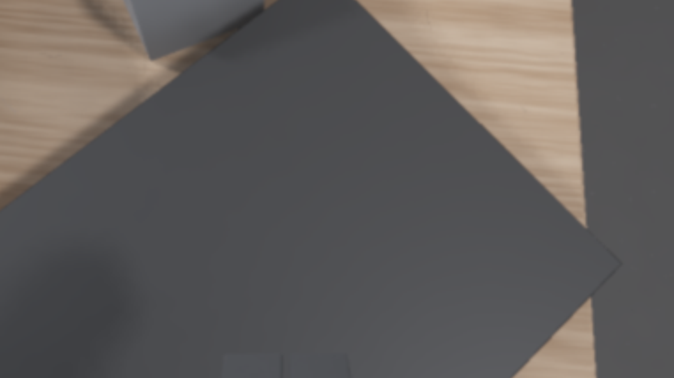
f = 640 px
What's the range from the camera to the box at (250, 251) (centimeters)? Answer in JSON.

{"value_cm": 23.0}

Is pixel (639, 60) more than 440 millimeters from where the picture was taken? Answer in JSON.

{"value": true}

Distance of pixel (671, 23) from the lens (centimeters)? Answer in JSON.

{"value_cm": 104.5}

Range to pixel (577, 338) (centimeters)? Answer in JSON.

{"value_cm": 27.0}

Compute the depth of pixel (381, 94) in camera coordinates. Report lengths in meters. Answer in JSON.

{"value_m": 0.253}

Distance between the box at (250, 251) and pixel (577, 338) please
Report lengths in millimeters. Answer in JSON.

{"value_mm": 140}

